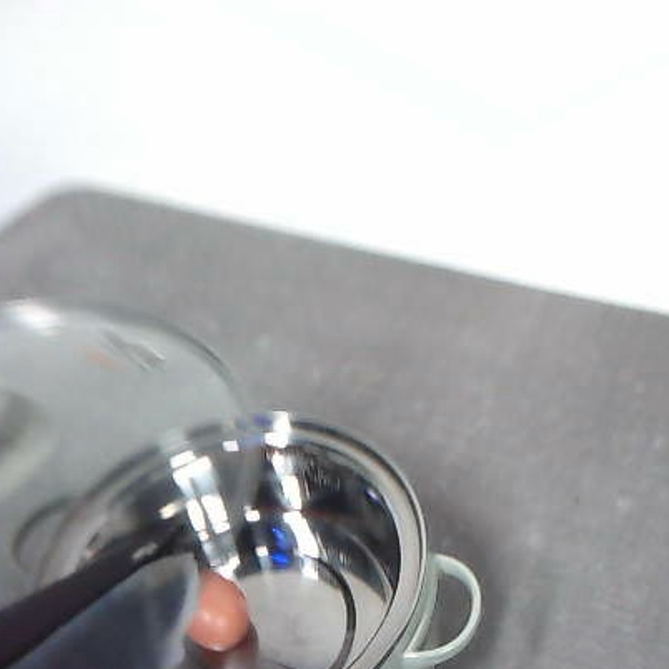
jaw alignment to the egg ... 0.144m to the left; 0.239m down
forward distance from the fingertips along the approach axis to the egg ... 0.282m
lens-to-pot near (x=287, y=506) distance ... 0.559m
required lateral move for the pot ... Left
